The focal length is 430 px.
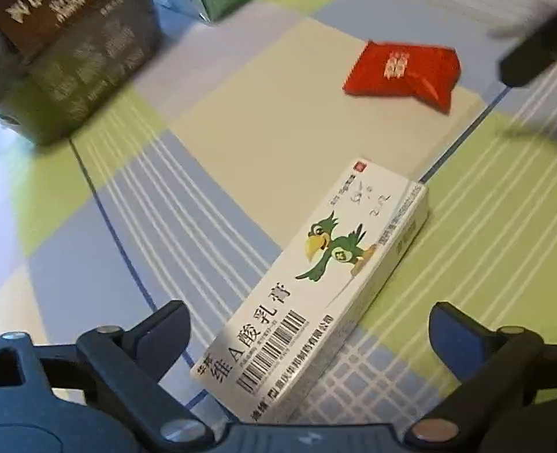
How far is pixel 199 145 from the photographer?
0.28 metres

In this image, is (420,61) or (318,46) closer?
(420,61)

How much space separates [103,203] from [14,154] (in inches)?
6.84

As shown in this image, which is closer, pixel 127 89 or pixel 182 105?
pixel 182 105

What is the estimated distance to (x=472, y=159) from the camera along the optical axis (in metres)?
0.21

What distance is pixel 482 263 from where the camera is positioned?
7.06 inches

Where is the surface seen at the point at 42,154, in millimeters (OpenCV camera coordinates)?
(-216, -62, 347)

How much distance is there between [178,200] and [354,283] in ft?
0.44

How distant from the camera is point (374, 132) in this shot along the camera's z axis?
0.24 meters

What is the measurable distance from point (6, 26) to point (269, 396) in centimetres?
29.9

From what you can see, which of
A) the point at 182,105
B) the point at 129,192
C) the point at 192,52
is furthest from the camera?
the point at 192,52

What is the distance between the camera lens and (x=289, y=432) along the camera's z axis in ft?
0.21

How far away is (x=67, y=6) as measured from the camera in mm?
269

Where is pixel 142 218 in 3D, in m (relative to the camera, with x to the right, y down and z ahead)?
(-0.086, -0.004, 0.262)

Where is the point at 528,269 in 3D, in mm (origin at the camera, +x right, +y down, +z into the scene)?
(111, 21, 169)

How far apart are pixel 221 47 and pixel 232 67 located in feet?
0.12

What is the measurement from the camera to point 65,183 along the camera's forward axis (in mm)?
311

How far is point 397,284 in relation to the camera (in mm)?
189

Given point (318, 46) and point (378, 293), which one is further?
point (318, 46)

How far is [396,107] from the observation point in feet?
0.80

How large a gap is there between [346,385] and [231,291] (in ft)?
0.25

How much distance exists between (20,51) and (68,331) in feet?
0.66

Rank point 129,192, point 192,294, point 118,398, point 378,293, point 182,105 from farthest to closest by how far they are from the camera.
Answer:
point 182,105
point 129,192
point 192,294
point 378,293
point 118,398
